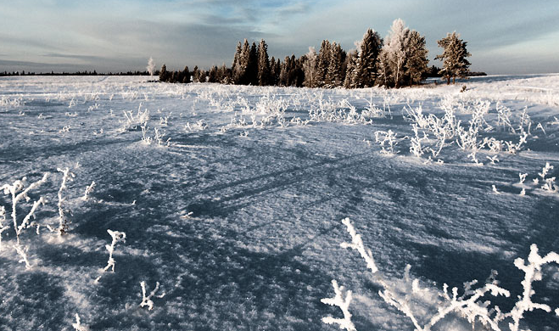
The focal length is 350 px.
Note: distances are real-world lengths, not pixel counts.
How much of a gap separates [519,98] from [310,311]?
1827 centimetres

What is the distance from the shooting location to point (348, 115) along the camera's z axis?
897 cm

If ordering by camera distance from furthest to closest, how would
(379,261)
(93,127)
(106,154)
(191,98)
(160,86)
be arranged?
(160,86) > (191,98) > (93,127) > (106,154) > (379,261)

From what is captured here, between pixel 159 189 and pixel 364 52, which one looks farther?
pixel 364 52

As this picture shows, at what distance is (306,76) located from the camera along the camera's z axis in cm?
6216

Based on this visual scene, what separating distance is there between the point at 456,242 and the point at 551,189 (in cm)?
186

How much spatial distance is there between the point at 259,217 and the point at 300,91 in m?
17.0

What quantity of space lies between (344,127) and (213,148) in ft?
10.9

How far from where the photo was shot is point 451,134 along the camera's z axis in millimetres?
6352

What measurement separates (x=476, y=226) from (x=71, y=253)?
2965 millimetres

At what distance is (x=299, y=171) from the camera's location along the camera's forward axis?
4.16m

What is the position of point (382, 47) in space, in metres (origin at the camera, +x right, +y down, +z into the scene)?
(11.93, -13.79, 42.10)

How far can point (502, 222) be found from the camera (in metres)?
2.93

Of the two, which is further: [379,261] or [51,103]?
[51,103]

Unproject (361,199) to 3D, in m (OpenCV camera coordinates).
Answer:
(0.76, 0.31, 3.39)

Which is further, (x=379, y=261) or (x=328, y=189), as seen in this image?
(x=328, y=189)

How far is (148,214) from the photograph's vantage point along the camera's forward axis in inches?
112

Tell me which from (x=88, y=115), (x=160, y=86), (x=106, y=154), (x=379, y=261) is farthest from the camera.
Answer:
(x=160, y=86)

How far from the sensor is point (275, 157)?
15.4 feet

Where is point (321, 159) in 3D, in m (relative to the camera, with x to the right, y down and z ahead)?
(0.54, -0.09, 4.75)

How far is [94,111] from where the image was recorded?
9.11 m

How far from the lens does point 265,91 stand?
59.9ft

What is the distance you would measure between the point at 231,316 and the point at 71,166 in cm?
312
